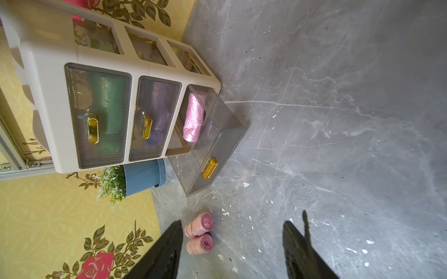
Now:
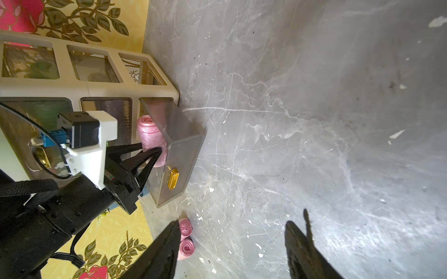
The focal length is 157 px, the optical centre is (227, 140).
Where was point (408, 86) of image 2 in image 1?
out of view
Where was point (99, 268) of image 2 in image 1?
[105, 254]
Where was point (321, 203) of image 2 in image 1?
[389, 205]
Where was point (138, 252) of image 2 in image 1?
[144, 244]
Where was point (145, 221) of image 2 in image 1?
[154, 213]
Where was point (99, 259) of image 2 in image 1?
[107, 245]
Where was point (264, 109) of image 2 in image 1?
[328, 105]
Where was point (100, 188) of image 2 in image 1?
moved
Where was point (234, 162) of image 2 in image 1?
[280, 158]
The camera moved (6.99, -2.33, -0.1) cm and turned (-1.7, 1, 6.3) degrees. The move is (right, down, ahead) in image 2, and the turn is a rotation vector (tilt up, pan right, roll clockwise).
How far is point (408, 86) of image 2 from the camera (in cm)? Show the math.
In image 1: out of view, so can't triangulate
Depth by eye: about 11.1 cm
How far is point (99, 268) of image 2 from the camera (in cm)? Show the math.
In image 1: (105, 254)
Lens distortion: small, but non-square pixels can throw off triangulation
Depth by eye: about 62.7 cm
